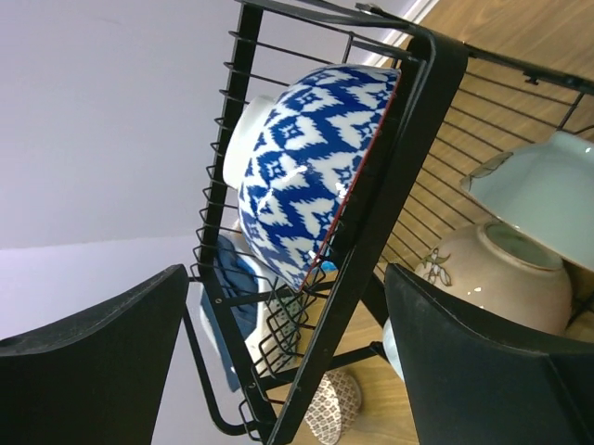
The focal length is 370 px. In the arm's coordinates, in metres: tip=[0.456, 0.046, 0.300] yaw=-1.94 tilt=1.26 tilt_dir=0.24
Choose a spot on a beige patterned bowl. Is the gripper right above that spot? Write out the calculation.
Beige patterned bowl: at (332, 412)
Going straight down, the gripper lands at: (300, 271)
Gap right in the image ≈ -0.306 m (measured parallel to the ground, though from here the point appears right of the landing spot)
Gap up in the image ≈ -0.241 m
Image right, in the arm's axes = (cos(yaw), sin(yaw)) = (cos(-1.94), sin(-1.94)) = (-0.361, -0.933)
Image up, in the arm's axes = (-sin(yaw), cos(yaw)) = (0.933, -0.361)
Move = gap right × image right + gap up × image up = -0.306 × (-0.361, -0.933) + (-0.241) × (0.933, -0.361) = (-0.114, 0.372) m
Target = tip + move = (0.456, 0.046) + (-0.114, 0.372) = (0.342, 0.418) m
Length of the move = √((-0.114)² + 0.372²) = 0.389 m
Lined up (within 0.02 m)? 0.389 ≥ 0.02, so no
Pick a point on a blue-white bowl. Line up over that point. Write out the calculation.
Blue-white bowl: at (312, 144)
Going straight down, the gripper lands at: (300, 271)
Gap right in the image ≈ 0.023 m
Gap up in the image ≈ 0.048 m
Image right, in the arm's axes = (cos(yaw), sin(yaw)) = (cos(-1.94), sin(-1.94)) = (-0.361, -0.933)
Image up, in the arm's axes = (-sin(yaw), cos(yaw)) = (0.933, -0.361)
Move = gap right × image right + gap up × image up = 0.023 × (-0.361, -0.933) + 0.048 × (0.933, -0.361) = (0.036, -0.039) m
Target = tip + move = (0.456, 0.046) + (0.036, -0.039) = (0.492, 0.007) m
Length of the move = √(0.036² + (-0.039)²) = 0.053 m
Lined up before the move (within 0.02 m)? 0.053 ≥ 0.02, so no
